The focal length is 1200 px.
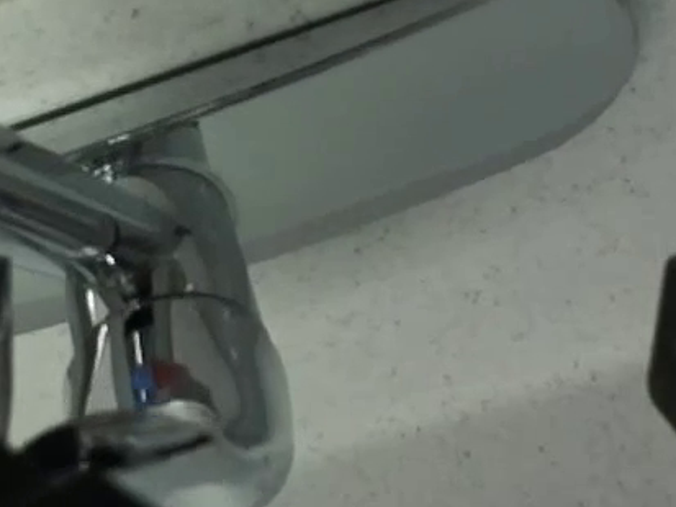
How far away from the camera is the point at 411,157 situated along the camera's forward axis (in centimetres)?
31.9

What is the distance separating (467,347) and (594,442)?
4.7cm

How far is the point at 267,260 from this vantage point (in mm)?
350

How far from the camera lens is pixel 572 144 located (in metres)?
0.347

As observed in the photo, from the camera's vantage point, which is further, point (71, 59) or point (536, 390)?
point (536, 390)

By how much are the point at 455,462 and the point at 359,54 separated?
0.163 meters

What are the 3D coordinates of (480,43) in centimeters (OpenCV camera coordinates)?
(3.4, -5.1, 30.0)

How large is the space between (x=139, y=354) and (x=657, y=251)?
0.194 metres

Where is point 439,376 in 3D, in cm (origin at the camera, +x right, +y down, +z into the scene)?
(3.1, 3.9, 40.6)

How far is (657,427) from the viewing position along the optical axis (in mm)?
402

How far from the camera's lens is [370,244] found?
1.168 feet

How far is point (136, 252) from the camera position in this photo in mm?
258

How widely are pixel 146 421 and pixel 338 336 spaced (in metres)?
0.154

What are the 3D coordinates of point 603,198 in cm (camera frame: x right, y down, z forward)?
(7.4, -1.7, 36.5)

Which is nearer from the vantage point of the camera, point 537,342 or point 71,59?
point 71,59

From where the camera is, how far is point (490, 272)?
0.376 meters

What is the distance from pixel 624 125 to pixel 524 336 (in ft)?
0.278

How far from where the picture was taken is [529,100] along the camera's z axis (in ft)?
1.045

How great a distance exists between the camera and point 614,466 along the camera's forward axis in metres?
0.395

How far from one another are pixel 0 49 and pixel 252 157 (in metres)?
0.069
